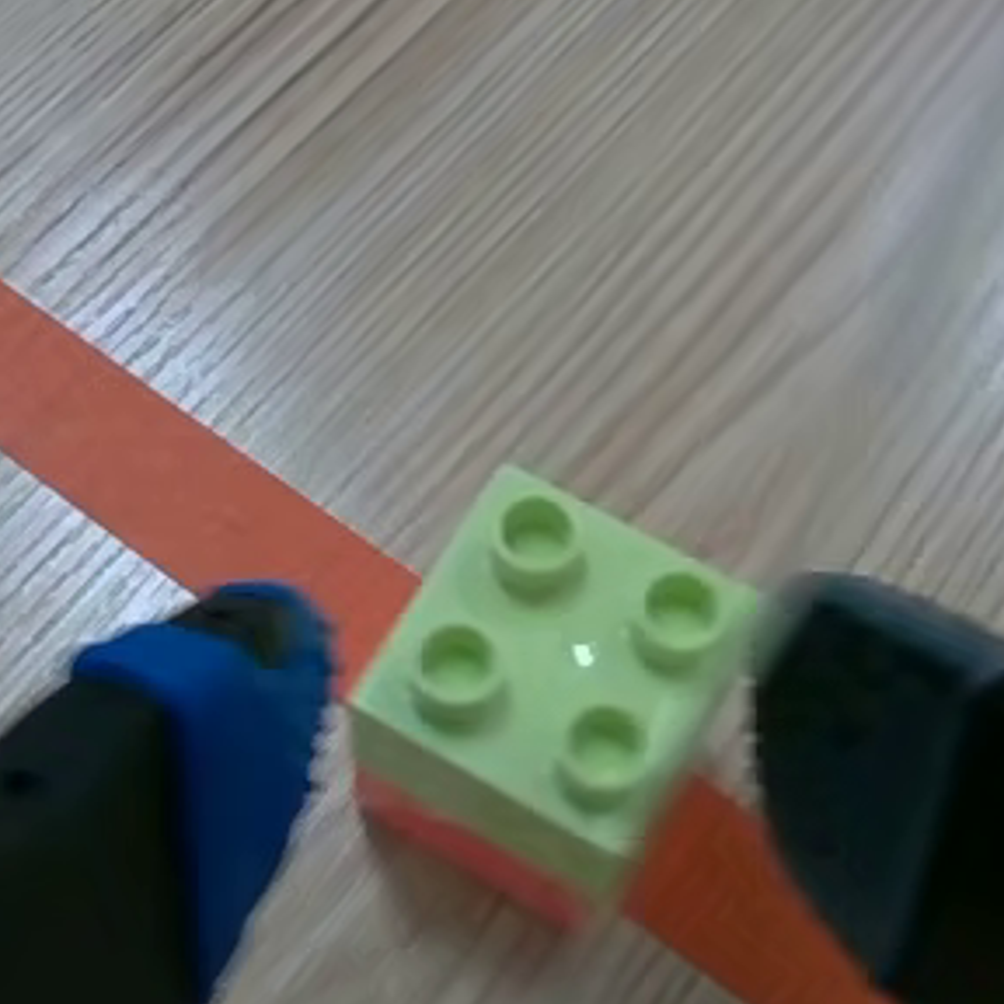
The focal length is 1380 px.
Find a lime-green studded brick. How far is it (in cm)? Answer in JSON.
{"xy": [556, 671], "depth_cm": 13.7}
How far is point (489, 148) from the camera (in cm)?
20.7
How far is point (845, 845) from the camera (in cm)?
13.0
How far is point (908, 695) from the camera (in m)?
0.118
